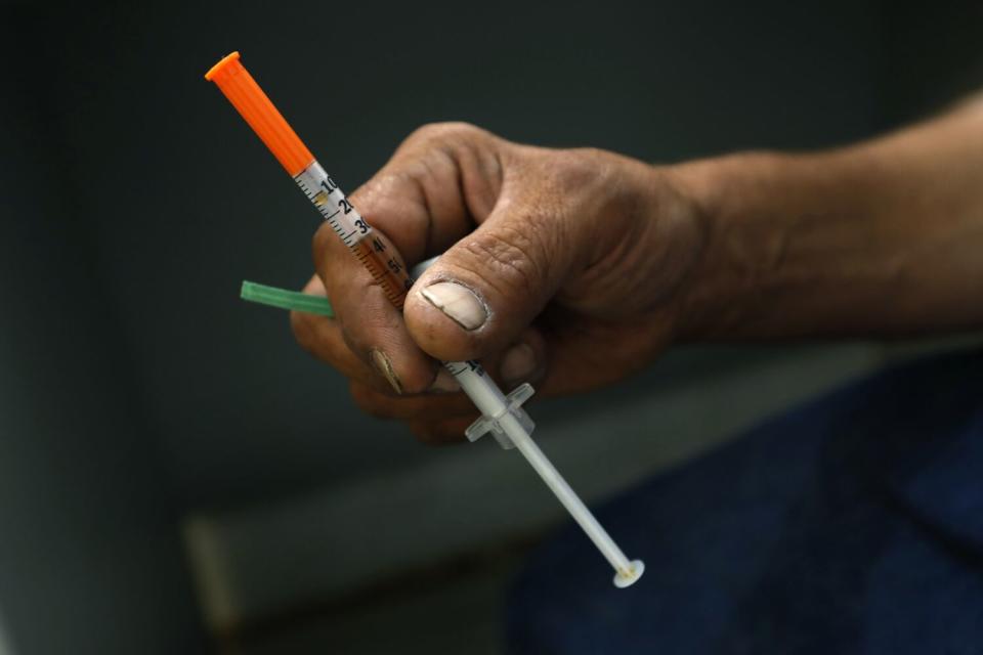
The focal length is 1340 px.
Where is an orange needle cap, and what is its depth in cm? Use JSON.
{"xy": [260, 114], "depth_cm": 29.7}
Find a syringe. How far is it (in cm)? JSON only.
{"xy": [397, 286], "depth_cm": 34.1}
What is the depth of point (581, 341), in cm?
41.2
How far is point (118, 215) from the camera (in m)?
0.48
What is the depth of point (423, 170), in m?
0.37
